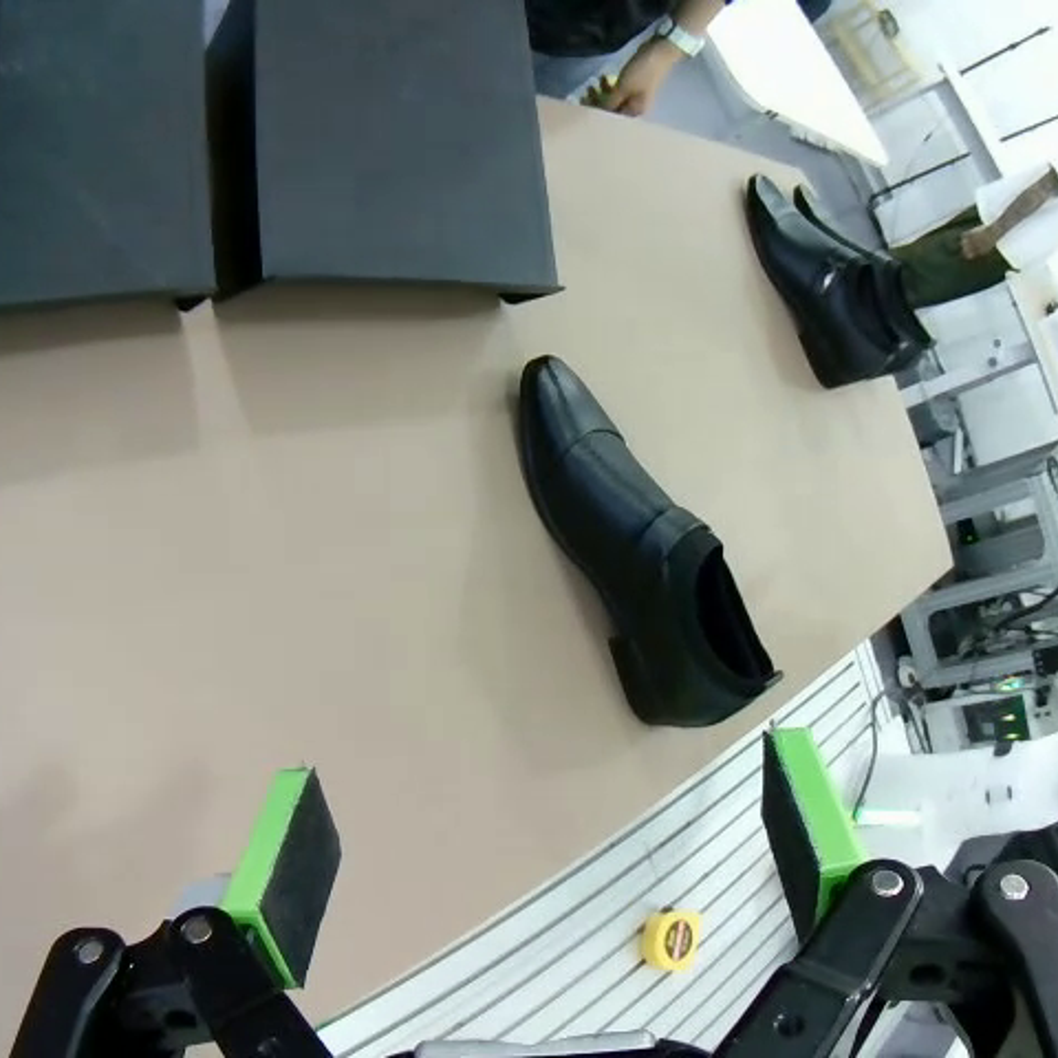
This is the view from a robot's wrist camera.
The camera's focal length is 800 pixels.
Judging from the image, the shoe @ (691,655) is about 0.268 m long.
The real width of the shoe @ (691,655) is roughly 0.082 m.
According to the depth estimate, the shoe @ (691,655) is 0.485 m from the camera.
